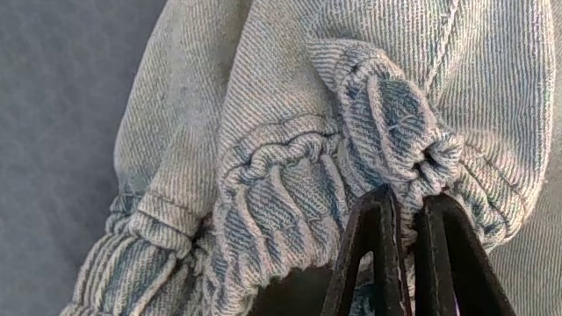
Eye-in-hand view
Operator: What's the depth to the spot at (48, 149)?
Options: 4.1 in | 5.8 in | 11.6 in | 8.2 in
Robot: 8.2 in
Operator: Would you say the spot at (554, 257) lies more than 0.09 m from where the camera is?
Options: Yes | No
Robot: Yes
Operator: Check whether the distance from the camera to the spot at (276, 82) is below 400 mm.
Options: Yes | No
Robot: Yes
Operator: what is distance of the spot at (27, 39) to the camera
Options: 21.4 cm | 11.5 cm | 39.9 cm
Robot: 21.4 cm
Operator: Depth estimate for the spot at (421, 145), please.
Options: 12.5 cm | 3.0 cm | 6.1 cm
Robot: 12.5 cm
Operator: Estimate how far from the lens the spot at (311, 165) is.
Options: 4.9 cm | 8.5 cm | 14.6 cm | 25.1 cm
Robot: 14.6 cm
